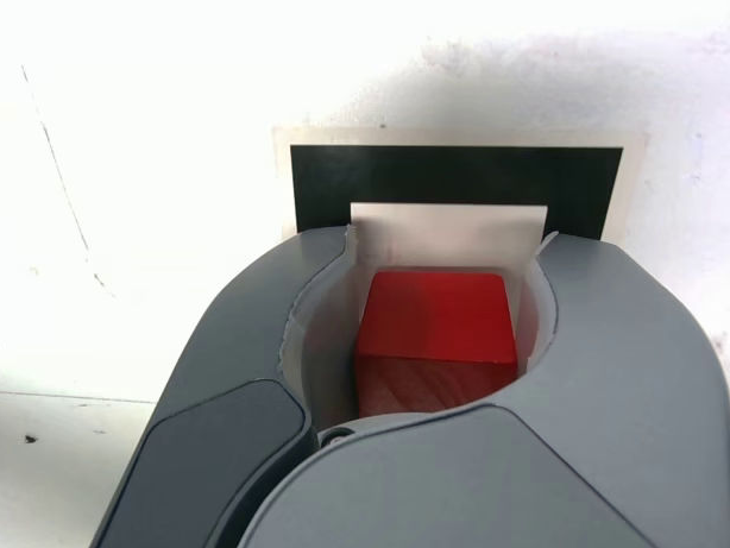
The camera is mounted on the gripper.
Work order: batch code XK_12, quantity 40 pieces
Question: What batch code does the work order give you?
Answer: XK_12

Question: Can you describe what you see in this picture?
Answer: A red block sits between the grey jaws of a gripper, with a black-and-white rectangular pattern behind it on a scuffed white surface.

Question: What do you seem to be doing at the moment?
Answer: I seem to be picking up or placing a block with my gripper.

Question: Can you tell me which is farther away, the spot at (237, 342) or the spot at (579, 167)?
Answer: spot at (579, 167)

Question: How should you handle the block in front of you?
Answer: Line the jaws up with its flat sides and close them gently so it doesn't twist or slip.

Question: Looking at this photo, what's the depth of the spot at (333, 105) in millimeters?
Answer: 135

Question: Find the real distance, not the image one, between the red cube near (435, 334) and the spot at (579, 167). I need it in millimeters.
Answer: 67

